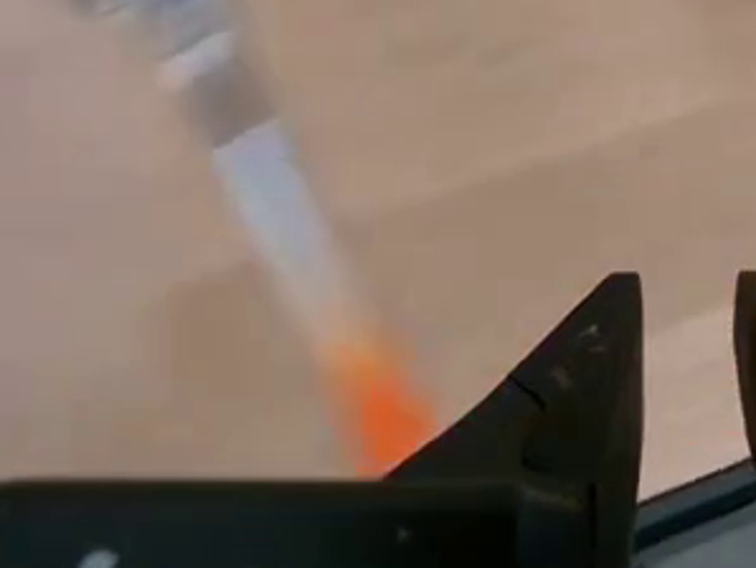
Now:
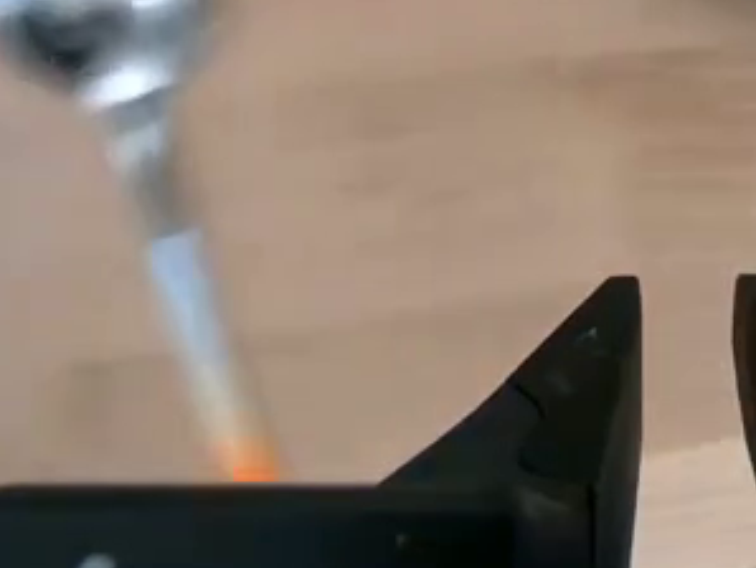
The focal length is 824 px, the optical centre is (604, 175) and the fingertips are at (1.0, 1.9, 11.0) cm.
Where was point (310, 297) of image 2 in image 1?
[394, 176]
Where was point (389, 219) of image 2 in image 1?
[459, 78]
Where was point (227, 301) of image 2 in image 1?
[316, 186]
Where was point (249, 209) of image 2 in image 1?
[318, 87]
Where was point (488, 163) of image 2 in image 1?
[548, 3]
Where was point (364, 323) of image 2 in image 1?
[452, 196]
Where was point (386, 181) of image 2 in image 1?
[449, 37]
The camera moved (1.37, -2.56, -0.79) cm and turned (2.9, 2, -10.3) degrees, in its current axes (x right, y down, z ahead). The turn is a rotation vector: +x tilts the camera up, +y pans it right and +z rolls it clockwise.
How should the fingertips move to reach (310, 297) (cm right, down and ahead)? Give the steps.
In image 1: (394, 176)
Lens distortion: small
Corrected for the turn = (394, 176) rotated by (-2.9, -2, 10.3) degrees = (363, 177)
Parallax in y = 177 - 297 = -120 px
Pixels from centre = 177 - 175 = 2 px
Depth = (focal length * move down - pixels from centre * move ahead) / parallax = (824 * (-2.56) - 2 * (-0.79)) / (-120) = (-2109.44 - (-1.58)) / (-120) = -2107.86 / (-120) = 17.6 cm
Right of the camera = (x - centre x) * depth / focal length = (310 - 604) * 17.6 / 824 = -6.3 cm
Down from the camera = (y - centre y) * depth / focal length = (297 - 175) * 17.6 / 824 = 2.6 cm
Offset = (right, down, depth) - fingertips = (-6.3, 2.6, 17.6) - (1.0, 1.9, 11.0) = (-7.3, 0.7, 6.6) cm
Between the fingers? no
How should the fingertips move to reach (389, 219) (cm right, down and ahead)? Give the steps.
In image 1: (459, 78)
Lens distortion: small
Corrected for the turn = (459, 78) rotated by (-2.9, -2, 10.3) degrees = (446, 92)
Parallax in y = 92 - 219 = -127 px
Pixels from centre = 92 - 175 = -83 px
Depth = (focal length * move down - pixels from centre * move ahead) / parallax = (824 * (-2.56) - (-83) * (-0.79)) / (-127) = (-2109.44 - 65.57) / (-127) = -2175.01 / (-127) = 17.1 cm
Right of the camera = (x - centre x) * depth / focal length = (389 - 604) * 17.1 / 824 = -4.5 cm
Down from the camera = (y - centre y) * depth / focal length = (219 - 175) * 17.1 / 824 = 0.9 cm
Offset = (right, down, depth) - fingertips = (-4.5, 0.9, 17.1) - (1.0, 1.9, 11.0) = (-5.5, -1.0, 6.1) cm
Between the fingers? no
